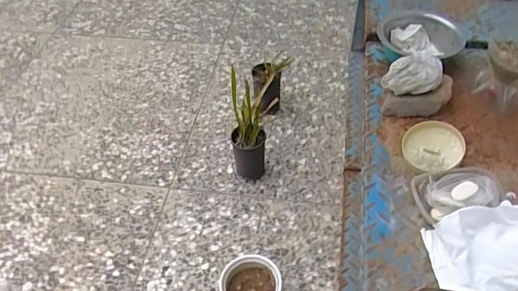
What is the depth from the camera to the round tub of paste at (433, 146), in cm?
78.6
